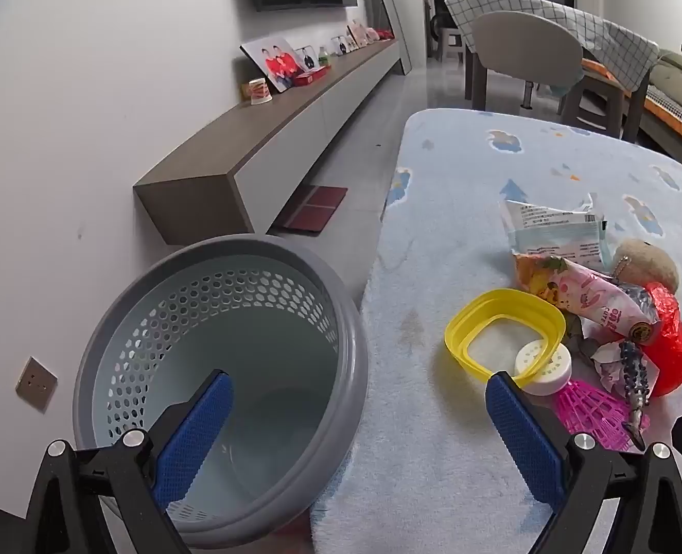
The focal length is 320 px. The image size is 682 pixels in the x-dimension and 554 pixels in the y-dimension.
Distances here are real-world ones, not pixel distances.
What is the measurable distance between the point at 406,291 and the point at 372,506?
0.157 metres

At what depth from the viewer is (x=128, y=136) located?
592mm

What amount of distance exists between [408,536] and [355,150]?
1458mm

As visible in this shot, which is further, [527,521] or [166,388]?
[166,388]

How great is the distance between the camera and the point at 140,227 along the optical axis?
2.261 ft

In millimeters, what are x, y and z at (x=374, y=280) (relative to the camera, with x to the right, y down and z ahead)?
(27, 3, 251)

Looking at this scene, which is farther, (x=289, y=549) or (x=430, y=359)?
(x=289, y=549)

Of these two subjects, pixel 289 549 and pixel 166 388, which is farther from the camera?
pixel 289 549

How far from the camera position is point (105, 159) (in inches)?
21.44

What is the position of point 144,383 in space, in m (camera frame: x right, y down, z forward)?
(-0.216, 0.114, 0.283)

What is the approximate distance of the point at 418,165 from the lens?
36.9 centimetres

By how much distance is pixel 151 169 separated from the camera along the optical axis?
27.14 inches

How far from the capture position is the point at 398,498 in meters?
0.141

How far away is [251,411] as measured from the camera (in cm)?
36.8

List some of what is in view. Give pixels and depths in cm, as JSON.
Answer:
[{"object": "grey perforated bin", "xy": [164, 321], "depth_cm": 30.6}]

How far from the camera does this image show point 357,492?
0.482ft

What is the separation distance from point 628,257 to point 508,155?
9.83 inches

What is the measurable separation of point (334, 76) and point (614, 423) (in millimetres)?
1303
